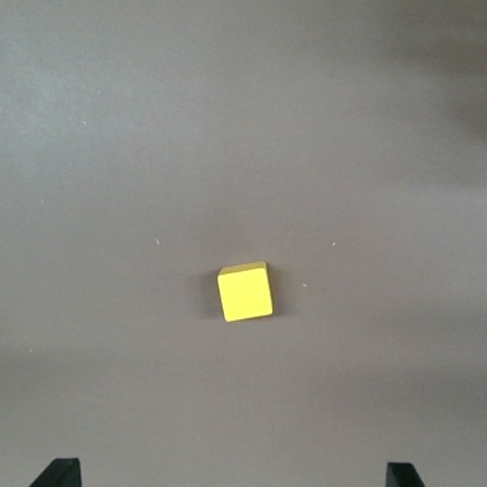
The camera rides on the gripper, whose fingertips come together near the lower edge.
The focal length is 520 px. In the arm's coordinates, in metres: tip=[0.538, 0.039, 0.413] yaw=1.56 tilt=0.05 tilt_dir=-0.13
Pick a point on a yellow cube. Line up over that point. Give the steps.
Yellow cube: at (244, 283)
Going straight down, the gripper lands at: (260, 284)
Offset right in the picture ≈ -0.016 m
Offset up in the picture ≈ 0.001 m
Picture right, in the arm's axes = (cos(yaw), sin(yaw)) = (cos(1.56), sin(1.56)) = (0.011, 1.000)
Picture up, in the arm's axes = (-sin(yaw), cos(yaw)) = (-1.000, 0.011)
Move = offset right × picture right + offset up × picture up = -0.016 × (0.011, 1.000) + 0.001 × (-1.000, 0.011) = (-0.001, -0.016) m
New position = tip + move = (0.538, 0.039) + (-0.001, -0.016) = (0.537, 0.023) m
Length of the move = √((-0.001)² + (-0.016)²) = 0.016 m
Lined up before the move (within 0.02 m)? 0.016 < 0.02, so yes
